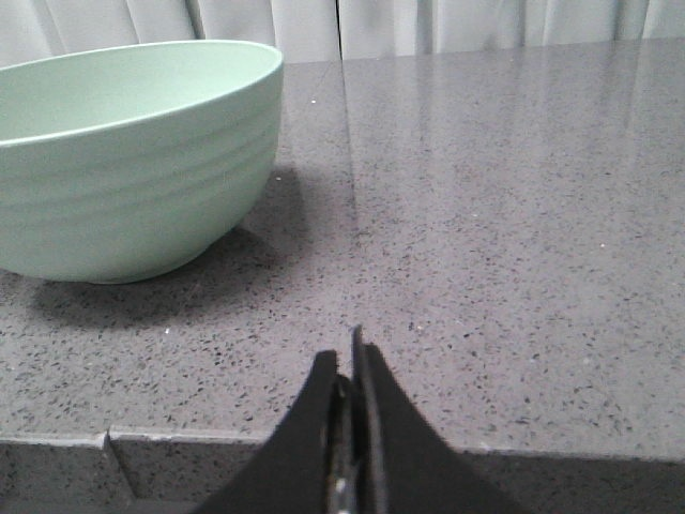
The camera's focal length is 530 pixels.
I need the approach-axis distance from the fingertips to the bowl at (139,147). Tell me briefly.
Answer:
Roughly 10.4 centimetres ahead of the tips.
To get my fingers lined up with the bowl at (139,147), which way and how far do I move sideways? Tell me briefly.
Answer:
Approximately 8.0 centimetres left.
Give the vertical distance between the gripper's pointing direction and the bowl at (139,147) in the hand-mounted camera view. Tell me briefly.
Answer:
Target offset 3.5 centimetres up.
